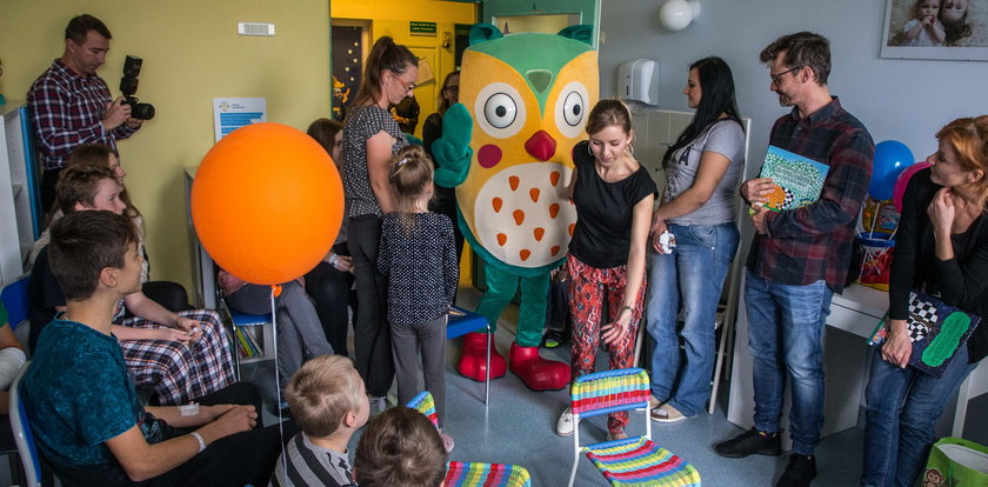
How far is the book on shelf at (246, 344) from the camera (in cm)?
349.6
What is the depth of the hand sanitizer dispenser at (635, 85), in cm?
385.5
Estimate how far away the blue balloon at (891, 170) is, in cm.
262.3
